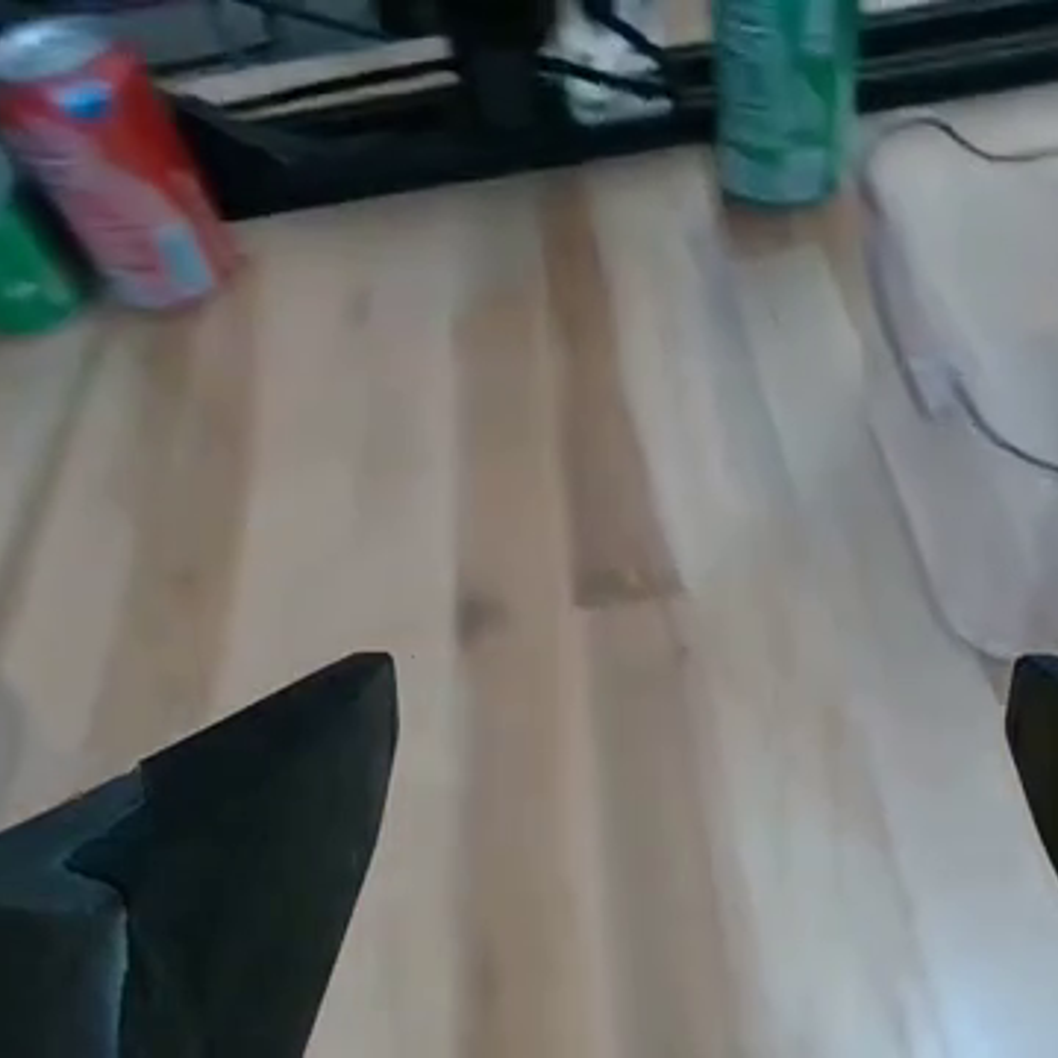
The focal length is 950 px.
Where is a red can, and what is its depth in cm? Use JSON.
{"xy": [80, 116], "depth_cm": 39.9}
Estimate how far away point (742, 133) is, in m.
0.449
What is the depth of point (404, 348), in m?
0.444
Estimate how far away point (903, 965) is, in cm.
25.9
